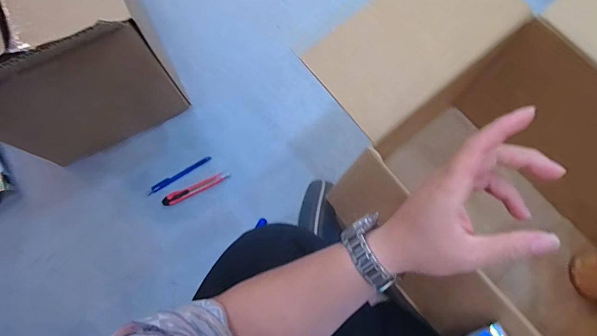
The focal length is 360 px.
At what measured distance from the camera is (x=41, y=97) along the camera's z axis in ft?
1.71

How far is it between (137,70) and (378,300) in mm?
528

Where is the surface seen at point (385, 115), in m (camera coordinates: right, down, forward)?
(0.104, -0.062, 0.434)

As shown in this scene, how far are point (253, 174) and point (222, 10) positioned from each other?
0.38m

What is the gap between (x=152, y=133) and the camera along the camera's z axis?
733 millimetres

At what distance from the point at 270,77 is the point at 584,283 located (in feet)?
2.20

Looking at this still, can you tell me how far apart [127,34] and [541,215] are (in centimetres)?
74.5

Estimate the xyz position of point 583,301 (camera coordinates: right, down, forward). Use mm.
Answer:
(496, 232, 631)

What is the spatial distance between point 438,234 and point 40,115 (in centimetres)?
57.6

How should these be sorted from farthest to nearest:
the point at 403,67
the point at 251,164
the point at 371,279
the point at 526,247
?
the point at 251,164 → the point at 403,67 → the point at 371,279 → the point at 526,247

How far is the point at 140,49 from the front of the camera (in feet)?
1.75

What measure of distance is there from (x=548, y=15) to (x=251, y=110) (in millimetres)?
521

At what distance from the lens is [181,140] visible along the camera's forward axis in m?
0.73

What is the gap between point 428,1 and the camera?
46.6cm

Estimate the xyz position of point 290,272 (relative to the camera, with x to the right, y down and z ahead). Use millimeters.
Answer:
(-8, 107, 371)

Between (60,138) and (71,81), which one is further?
(60,138)

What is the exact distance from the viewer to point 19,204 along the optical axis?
2.337ft

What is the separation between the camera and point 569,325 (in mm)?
627

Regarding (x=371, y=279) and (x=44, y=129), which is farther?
(x=44, y=129)

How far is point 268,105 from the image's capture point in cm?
74.7

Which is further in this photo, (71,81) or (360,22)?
(71,81)

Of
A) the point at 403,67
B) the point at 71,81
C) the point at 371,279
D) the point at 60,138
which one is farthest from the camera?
the point at 60,138

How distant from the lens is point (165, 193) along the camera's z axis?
0.71 metres
